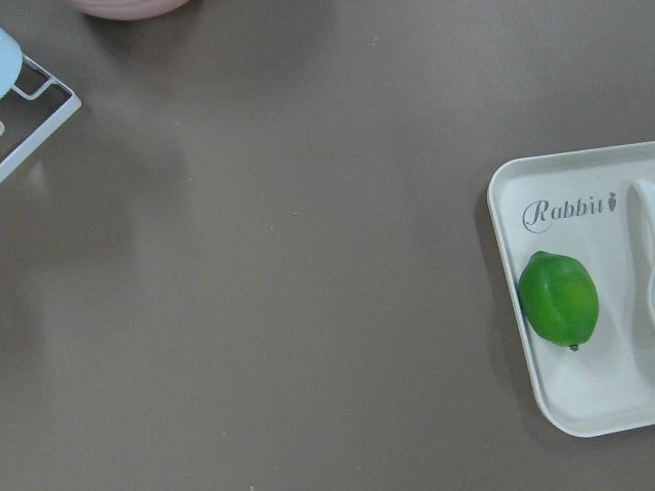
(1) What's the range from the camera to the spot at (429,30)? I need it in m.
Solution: around 0.438 meters
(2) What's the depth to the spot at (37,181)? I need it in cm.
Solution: around 37.9 centimeters
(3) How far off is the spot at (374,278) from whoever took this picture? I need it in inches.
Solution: around 14.8 inches
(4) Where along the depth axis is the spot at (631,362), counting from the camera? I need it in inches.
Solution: around 14.5 inches
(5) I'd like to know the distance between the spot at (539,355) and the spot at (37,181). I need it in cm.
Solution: around 41.8 centimeters
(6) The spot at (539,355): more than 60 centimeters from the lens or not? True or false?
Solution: false
